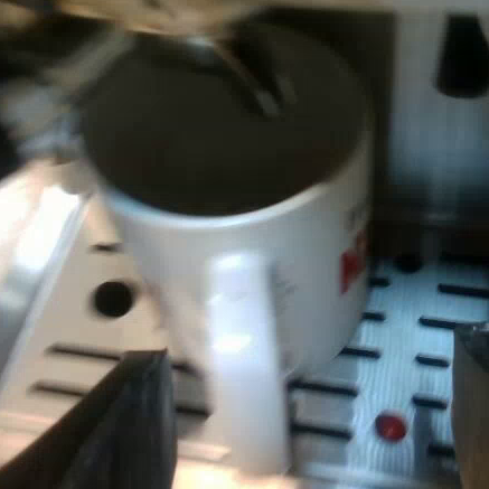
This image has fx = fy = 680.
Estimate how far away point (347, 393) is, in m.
0.24
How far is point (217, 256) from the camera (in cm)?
17.3
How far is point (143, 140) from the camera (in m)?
0.18
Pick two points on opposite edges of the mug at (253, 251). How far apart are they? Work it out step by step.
Physical size ≈ 6.7 cm
Edge pixels: (149, 287), (367, 212)
Apparent size = √((367 − 149)² + (287 − 212)²) = 231 px
